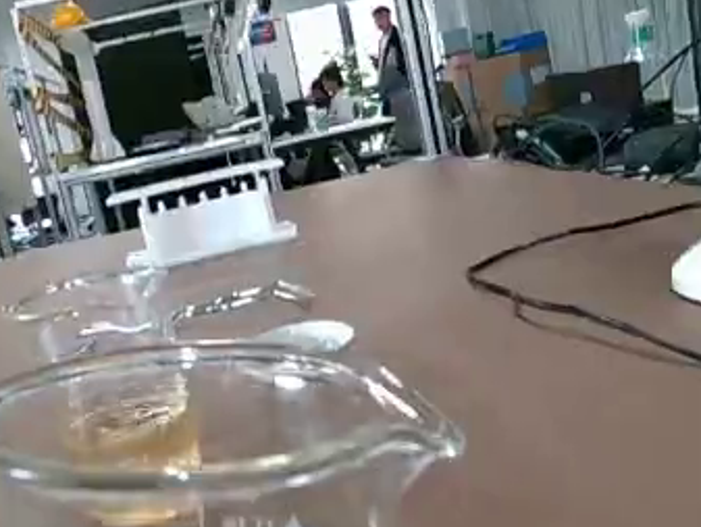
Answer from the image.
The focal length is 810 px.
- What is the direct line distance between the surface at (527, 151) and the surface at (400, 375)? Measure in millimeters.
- 840 mm
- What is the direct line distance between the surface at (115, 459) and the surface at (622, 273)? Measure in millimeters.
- 487 mm
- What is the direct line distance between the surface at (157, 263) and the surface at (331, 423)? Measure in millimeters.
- 843 mm
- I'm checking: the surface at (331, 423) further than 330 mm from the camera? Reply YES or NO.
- NO
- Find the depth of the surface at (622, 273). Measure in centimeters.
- 58.0 cm
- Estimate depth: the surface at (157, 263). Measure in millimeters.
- 983 mm
